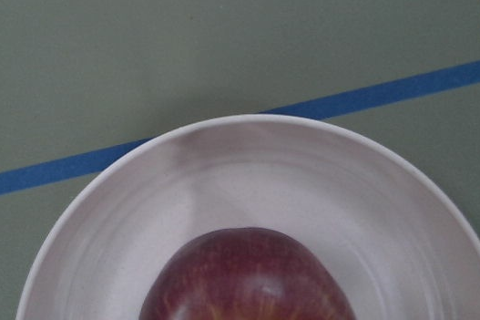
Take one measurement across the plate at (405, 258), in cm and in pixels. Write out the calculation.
Physical span ≈ 16.0 cm
Edges: (60, 217), (463, 217)
Apparent span = 463 - 60 = 403 px
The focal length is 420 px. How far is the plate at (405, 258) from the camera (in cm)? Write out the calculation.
Distance = focal length * physical span / apparent span = 420 * 16.0 / 403 = 16.7 cm
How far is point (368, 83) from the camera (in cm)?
19.4
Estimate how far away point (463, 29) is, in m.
0.194
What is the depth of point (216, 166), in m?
0.184
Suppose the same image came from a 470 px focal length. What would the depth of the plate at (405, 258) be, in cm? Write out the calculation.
Distance = focal length * physical span / apparent span = 470 * 16.0 / 403 = 18.7 cm
